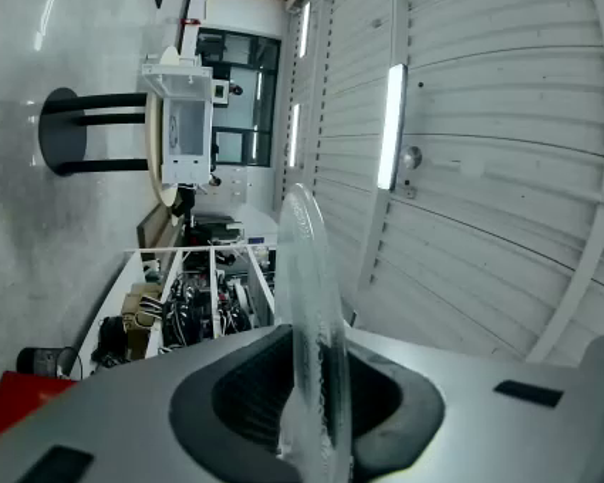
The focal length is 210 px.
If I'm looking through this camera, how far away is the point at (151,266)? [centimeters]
Depth: 268.9 centimeters.
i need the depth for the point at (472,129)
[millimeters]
Its depth is about 1486 millimeters.
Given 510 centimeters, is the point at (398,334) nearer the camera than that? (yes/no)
yes
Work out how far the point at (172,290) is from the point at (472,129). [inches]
Around 121.7 inches.
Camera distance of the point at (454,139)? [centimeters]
Somewhere near 166.5 centimeters.
